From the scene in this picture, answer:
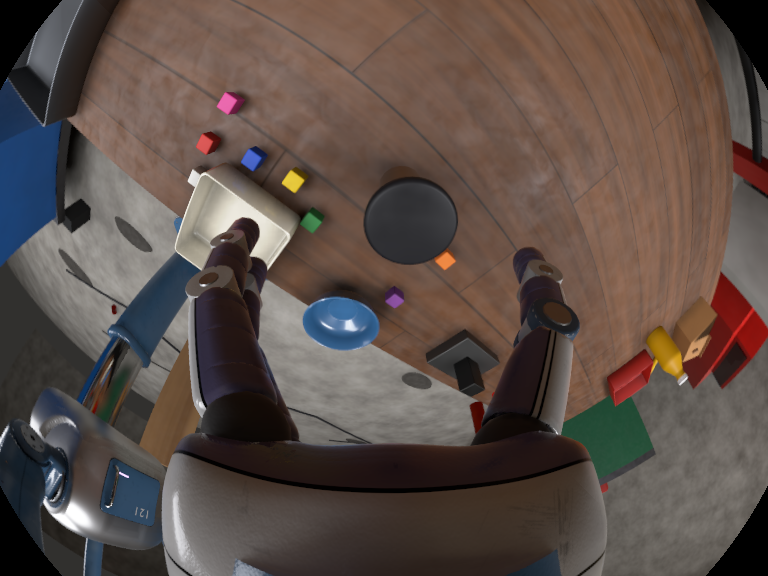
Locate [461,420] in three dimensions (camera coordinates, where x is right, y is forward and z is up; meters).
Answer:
(0.945, 2.798, -1.616)

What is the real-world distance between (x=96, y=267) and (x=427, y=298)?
9.146 ft

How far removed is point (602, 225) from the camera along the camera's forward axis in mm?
330

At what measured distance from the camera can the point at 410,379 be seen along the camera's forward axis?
209.9 cm

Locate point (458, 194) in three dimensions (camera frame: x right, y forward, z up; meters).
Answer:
(0.096, 0.313, 0.121)

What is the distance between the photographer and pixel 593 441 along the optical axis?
4.348 ft

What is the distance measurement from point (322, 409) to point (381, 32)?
112.89 inches

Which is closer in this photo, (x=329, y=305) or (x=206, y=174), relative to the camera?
(x=206, y=174)

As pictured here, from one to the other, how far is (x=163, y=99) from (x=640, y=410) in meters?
5.467

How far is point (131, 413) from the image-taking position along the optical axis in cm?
383.8

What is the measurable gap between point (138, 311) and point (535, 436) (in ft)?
3.011

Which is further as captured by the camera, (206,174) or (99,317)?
(99,317)

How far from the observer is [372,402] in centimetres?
238.1

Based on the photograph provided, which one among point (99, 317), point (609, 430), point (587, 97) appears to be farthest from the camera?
point (99, 317)

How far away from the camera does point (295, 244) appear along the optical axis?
35.5cm

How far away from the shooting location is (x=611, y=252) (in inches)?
14.28

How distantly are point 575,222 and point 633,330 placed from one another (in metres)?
0.549

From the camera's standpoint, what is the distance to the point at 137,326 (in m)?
0.518

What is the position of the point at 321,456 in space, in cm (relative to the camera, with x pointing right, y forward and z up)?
(-1.0, 3.3, -2.6)

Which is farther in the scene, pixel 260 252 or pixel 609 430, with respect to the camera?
pixel 609 430

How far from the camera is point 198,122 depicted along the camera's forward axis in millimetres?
230

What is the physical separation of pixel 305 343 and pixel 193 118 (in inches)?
67.86

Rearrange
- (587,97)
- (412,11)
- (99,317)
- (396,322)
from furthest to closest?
(99,317) > (396,322) > (587,97) > (412,11)
